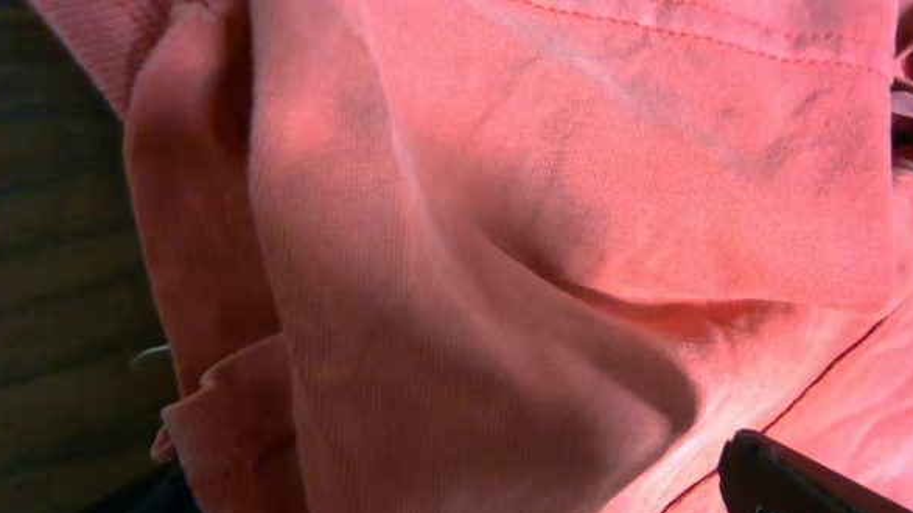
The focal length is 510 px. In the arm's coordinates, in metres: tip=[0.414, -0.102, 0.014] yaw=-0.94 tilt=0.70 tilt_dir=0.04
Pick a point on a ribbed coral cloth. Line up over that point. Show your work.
Ribbed coral cloth: pixel (560, 235)
Spot straight below the gripper: (481, 458)
Error right in the image ≈ 0.017 m
Error up in the image ≈ 0.043 m
Image right, in the arm's axes = (cos(yaw), sin(yaw)) = (cos(-0.94), sin(-0.94)) = (0.590, -0.808)
Image up, in the arm's axes = (-sin(yaw), cos(yaw)) = (0.808, 0.590)
Move = error right × image right + error up × image up = 0.017 × (0.590, -0.808) + 0.043 × (0.808, 0.590) = (0.045, 0.012) m
Target = tip + move = (0.414, -0.102) + (0.045, 0.012) = (0.459, -0.090) m
Length of the move = √(0.045² + 0.012²) = 0.047 m
Lined up before moving (within 0.02 m)? 0.047 ≥ 0.02, so no
